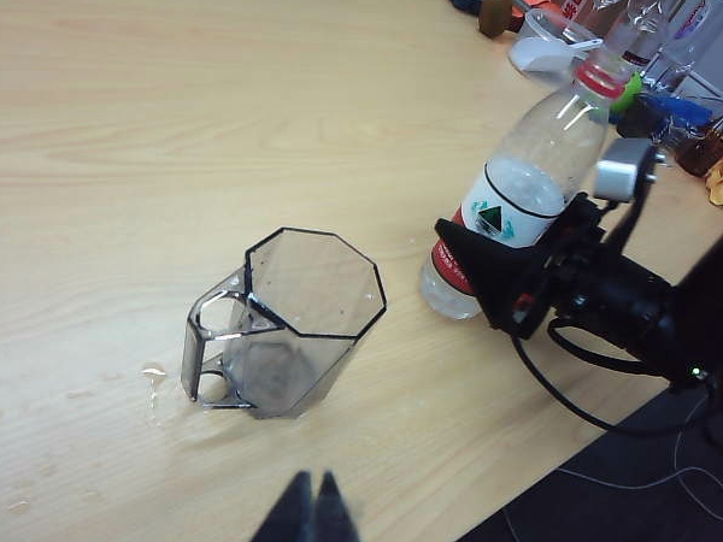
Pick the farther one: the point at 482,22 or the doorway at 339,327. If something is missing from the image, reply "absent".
absent
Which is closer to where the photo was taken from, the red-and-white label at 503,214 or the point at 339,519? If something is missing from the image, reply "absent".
point at 339,519
